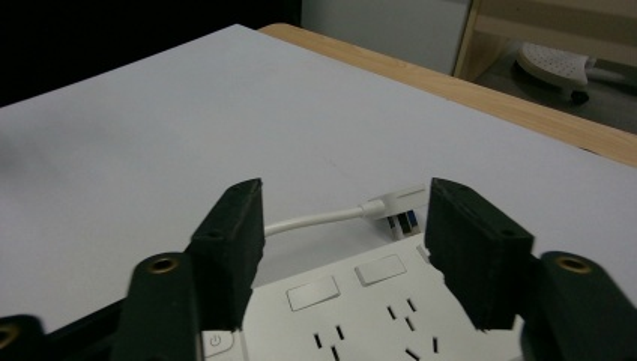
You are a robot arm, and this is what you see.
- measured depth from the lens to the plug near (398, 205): 8.9 in
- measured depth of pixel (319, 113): 14.7 in
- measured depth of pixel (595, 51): 42.9 in
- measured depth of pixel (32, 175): 12.3 in
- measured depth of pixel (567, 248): 9.3 in
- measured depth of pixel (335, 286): 7.6 in
